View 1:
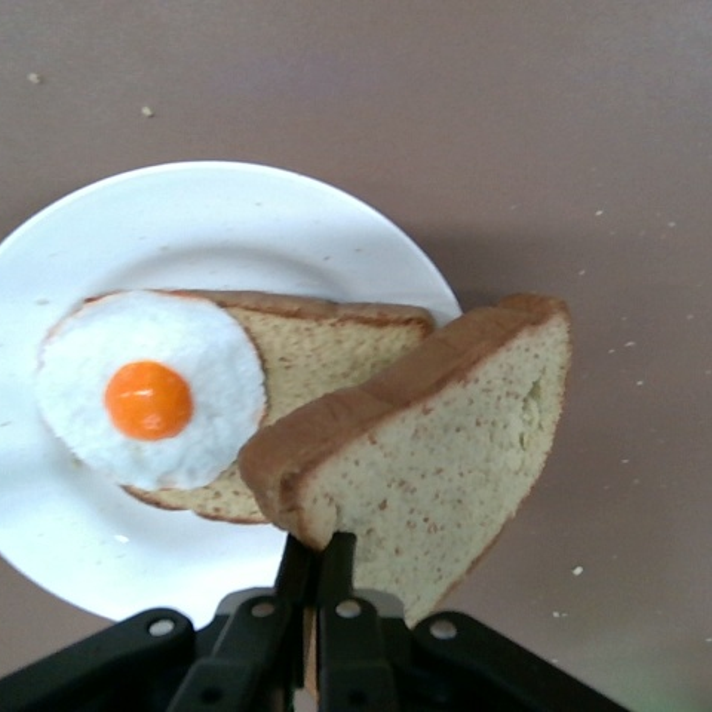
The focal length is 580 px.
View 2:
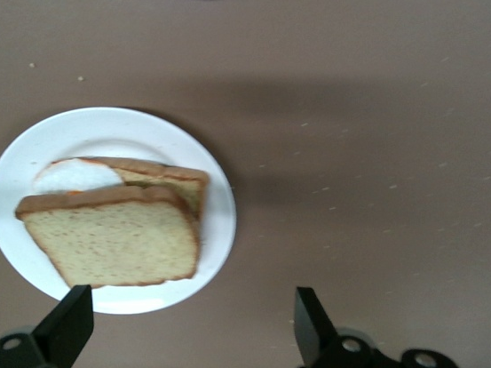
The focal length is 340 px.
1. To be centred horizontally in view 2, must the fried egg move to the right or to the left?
right
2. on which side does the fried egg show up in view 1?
left
